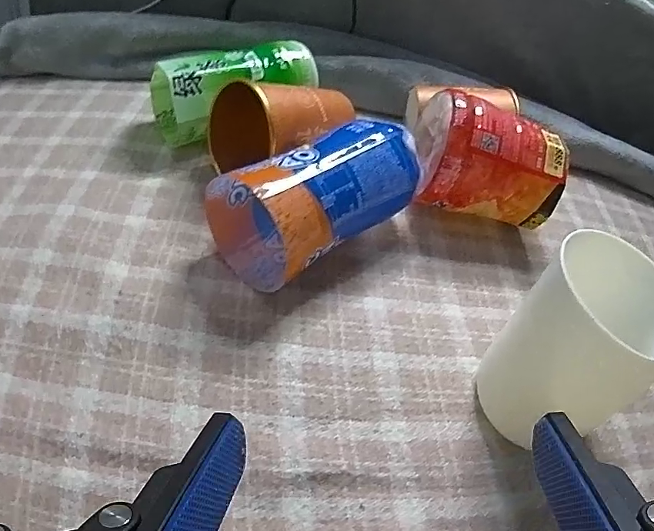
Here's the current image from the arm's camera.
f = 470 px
depth reading for the grey rolled blanket at (x=553, y=107) = 45.2 centimeters.
deeper object, the surface at (x=222, y=116) vs the plain white paper cup at (x=584, y=338) = The surface at (x=222, y=116).
depth of the surface at (x=432, y=145) = 29.7 centimeters.
Distance (the grey rolled blanket at (x=553, y=107), the plain white paper cup at (x=584, y=338)) = 38.6 centimeters.
the surface at (x=90, y=186) depth from viewpoint = 28.1 centimeters.
the surface at (x=390, y=412) or the surface at (x=556, y=219) in front = The surface at (x=390, y=412).
less depth (the surface at (x=594, y=472) vs the pink checked blanket at (x=15, y=322)) = The surface at (x=594, y=472).
